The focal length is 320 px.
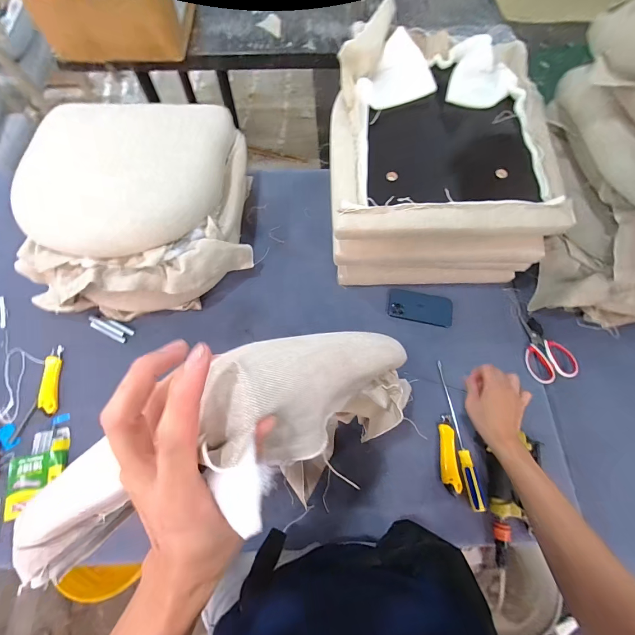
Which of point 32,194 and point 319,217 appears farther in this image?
point 319,217

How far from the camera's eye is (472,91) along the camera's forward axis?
66.6 centimetres

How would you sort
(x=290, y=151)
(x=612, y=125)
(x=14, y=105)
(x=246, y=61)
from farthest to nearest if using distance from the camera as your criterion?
(x=290, y=151), (x=14, y=105), (x=246, y=61), (x=612, y=125)

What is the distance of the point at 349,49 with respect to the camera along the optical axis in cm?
64.7

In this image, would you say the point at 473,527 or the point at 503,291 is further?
the point at 503,291

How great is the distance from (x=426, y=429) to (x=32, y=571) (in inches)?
26.48

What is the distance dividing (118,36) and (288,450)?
154.2 cm

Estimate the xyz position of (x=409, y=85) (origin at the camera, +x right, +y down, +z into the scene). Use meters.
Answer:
(0.200, -0.507, 0.686)

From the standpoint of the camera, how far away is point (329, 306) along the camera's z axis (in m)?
0.82

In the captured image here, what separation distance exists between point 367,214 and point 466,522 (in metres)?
0.65

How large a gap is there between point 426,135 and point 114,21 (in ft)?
3.85

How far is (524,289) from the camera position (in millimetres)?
845

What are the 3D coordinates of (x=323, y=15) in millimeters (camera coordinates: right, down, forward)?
(25, -1319, 1366)

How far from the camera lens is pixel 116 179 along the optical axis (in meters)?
0.67

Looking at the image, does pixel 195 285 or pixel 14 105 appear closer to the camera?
pixel 195 285

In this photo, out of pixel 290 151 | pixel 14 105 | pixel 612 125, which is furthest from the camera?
pixel 290 151

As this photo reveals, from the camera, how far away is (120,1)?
1.03 meters

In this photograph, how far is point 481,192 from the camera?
639 mm

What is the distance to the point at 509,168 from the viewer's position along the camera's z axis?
64.5cm

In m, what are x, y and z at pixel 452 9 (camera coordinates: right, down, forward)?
(0.608, -1.381, 1.404)

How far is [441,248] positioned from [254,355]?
61.1 centimetres

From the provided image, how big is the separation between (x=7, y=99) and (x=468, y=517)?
2.55m

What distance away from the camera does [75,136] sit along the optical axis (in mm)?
727
